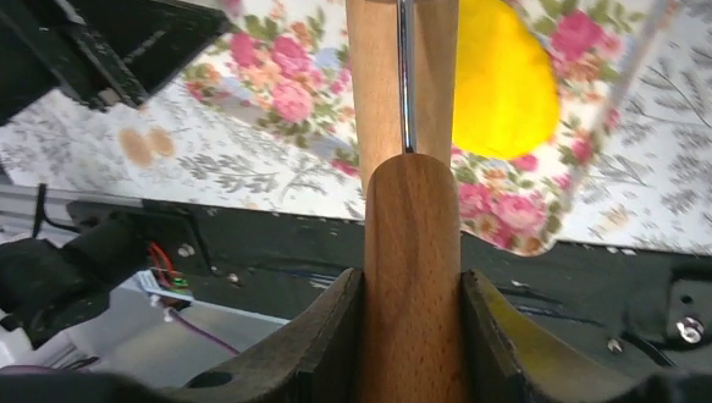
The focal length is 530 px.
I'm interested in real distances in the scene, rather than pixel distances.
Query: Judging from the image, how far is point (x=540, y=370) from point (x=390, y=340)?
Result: 4.5 centimeters.
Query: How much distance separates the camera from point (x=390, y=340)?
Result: 11.4 centimeters.
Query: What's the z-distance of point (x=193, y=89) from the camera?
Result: 42.2 centimeters.
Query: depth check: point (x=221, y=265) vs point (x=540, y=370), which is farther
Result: Point (x=221, y=265).
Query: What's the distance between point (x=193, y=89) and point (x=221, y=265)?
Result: 18.5 centimeters.
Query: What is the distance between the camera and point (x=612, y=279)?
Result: 32.3 centimeters.
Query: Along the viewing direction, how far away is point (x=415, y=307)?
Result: 11.9 centimeters.
